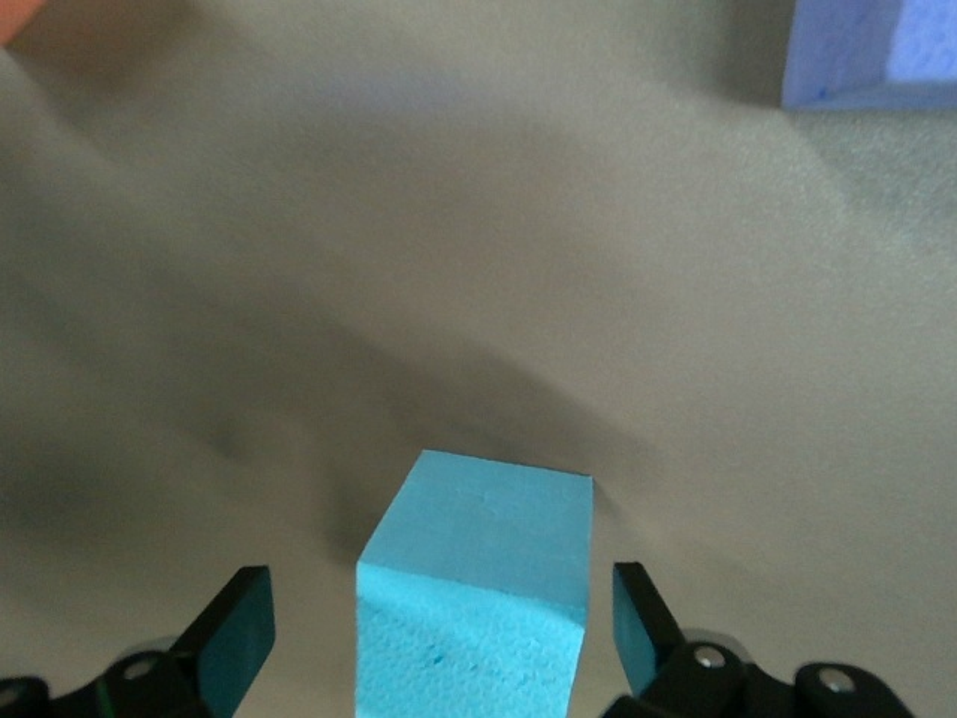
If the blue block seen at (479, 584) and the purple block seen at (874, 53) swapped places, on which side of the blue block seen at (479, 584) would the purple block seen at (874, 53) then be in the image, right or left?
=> left
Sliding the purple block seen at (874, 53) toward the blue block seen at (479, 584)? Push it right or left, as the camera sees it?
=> left
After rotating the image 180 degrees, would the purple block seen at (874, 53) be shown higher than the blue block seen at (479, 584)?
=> no
